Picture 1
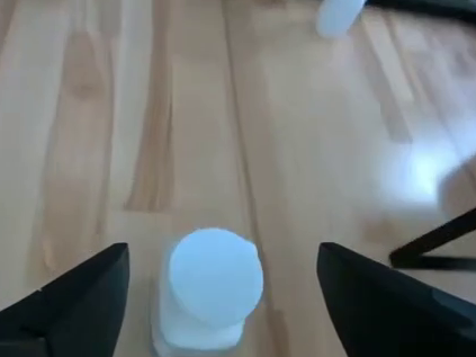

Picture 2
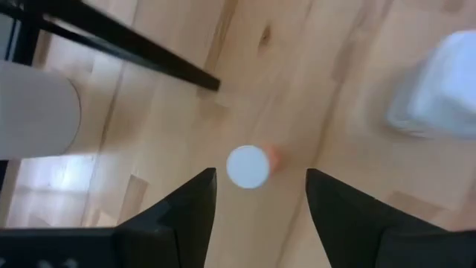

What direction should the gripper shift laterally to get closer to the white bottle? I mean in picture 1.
Right
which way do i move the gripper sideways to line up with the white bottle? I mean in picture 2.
Right
